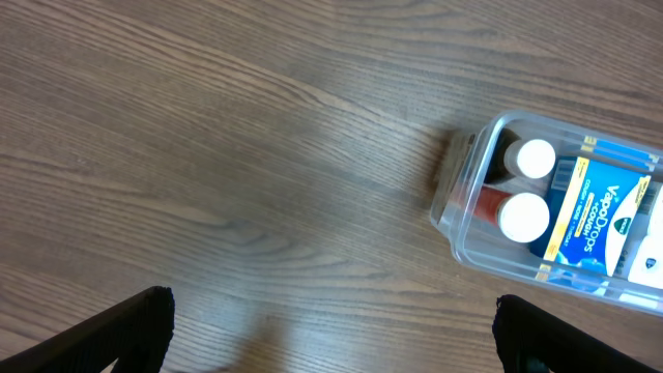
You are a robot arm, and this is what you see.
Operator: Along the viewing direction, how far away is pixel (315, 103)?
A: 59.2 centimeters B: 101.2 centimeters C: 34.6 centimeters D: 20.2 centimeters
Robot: C
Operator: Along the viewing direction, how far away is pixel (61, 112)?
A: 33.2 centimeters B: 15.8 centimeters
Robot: A
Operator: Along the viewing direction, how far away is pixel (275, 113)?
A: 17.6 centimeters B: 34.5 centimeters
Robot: B
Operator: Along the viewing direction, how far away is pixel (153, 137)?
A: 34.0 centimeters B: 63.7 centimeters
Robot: A
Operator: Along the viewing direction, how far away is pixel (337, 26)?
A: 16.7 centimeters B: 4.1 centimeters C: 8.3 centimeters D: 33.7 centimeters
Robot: D
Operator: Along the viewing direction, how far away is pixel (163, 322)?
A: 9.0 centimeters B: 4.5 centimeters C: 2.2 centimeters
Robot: A
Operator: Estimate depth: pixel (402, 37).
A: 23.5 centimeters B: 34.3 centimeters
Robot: B
